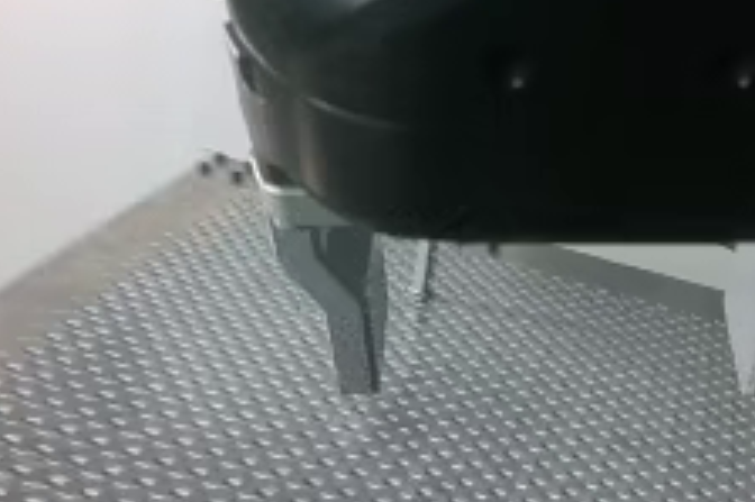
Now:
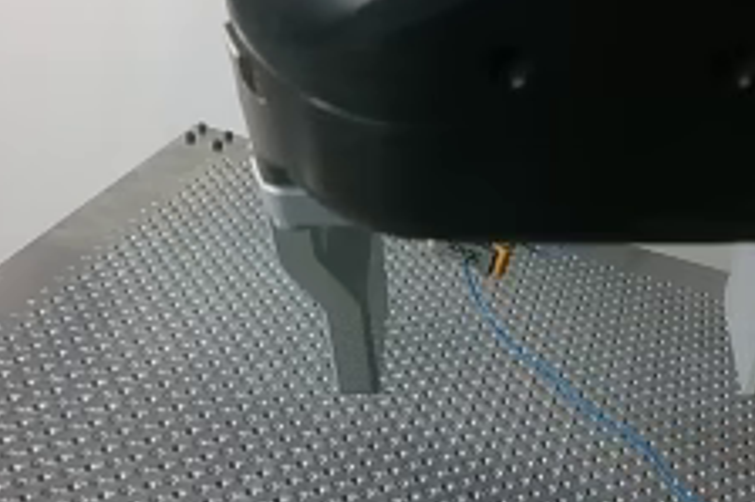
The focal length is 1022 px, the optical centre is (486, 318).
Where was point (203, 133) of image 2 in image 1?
[220, 163]
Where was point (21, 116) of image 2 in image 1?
[40, 160]
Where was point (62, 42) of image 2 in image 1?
[83, 77]
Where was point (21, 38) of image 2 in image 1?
[40, 75]
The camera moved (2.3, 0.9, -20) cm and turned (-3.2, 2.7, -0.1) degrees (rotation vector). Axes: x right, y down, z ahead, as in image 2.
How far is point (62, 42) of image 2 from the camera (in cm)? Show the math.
Same point in image 1: (83, 77)
Lens distortion: small
Without the rotation = (83, 77) rotated by (3.2, -2.7, 0.1) degrees = (20, 10)
Parallax in x = 20 − 62 = -42 px
Pixels from centre = 20 − 486 = -466 px
Depth = (focal length × move right − pixels from centre × move ahead) / parallax = (1022 × 2.3 − (-466) × (-20)) / (-42) = (2350.6 − 9320) / (-42) = -6969.4 / (-42) = 165.9 cm
